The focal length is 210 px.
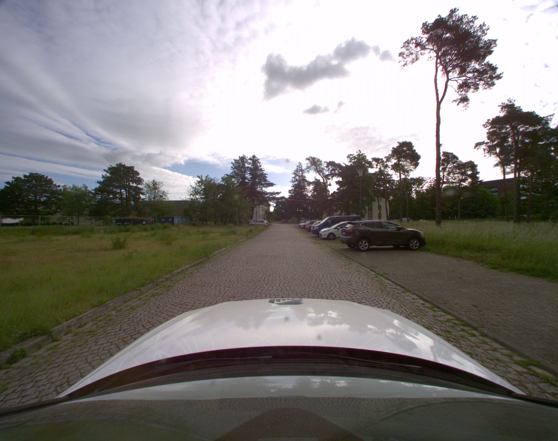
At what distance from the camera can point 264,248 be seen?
11.4 m

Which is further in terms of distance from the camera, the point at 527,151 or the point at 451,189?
the point at 451,189

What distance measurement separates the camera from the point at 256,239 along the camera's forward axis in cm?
1687

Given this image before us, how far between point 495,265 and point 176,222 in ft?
123

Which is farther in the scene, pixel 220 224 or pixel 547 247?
pixel 220 224

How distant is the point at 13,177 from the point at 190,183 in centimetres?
6793

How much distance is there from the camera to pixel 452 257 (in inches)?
335

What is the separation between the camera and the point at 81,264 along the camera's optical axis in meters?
7.00

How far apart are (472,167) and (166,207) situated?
3583 inches

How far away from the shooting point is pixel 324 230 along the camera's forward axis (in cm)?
1730

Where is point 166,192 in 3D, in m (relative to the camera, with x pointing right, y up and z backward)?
(-37.50, 8.41, -67.27)

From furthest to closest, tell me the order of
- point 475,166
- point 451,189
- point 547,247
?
point 451,189 → point 475,166 → point 547,247

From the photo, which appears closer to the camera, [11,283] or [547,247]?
[11,283]

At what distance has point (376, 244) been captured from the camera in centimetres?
1065

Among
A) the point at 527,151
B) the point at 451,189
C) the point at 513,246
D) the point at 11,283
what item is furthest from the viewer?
the point at 451,189

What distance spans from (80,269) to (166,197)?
70374 mm

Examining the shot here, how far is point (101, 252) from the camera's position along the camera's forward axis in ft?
32.1

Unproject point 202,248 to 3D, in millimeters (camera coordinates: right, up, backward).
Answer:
(-3765, -1345, -9710)

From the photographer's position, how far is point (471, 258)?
26.0ft

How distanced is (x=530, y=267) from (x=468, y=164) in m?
69.4

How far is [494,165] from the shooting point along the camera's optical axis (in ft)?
132

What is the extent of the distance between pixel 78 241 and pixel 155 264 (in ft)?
42.7

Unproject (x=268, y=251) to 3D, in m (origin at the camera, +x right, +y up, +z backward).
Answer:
(-0.68, -1.52, -10.01)
